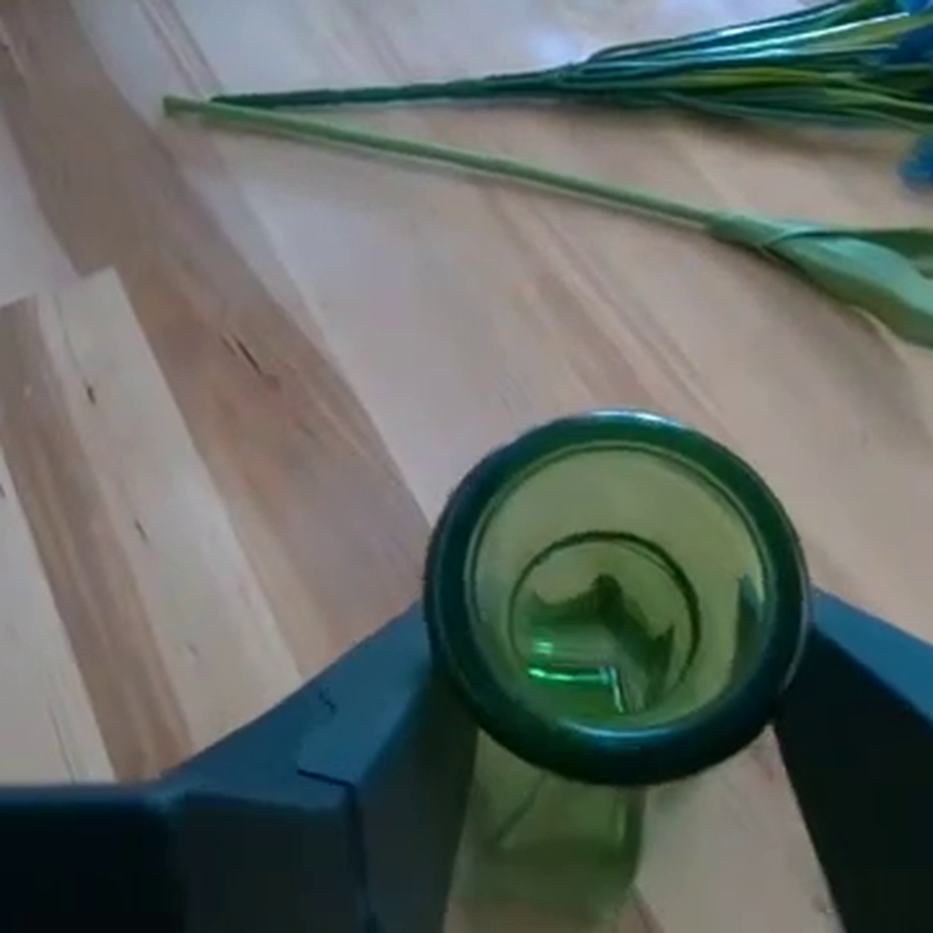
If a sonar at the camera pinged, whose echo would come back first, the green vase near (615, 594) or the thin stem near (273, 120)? the green vase
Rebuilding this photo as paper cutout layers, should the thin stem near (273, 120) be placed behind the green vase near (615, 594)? yes
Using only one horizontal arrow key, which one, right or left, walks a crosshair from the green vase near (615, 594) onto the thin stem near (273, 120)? left
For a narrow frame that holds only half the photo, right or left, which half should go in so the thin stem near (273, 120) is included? left
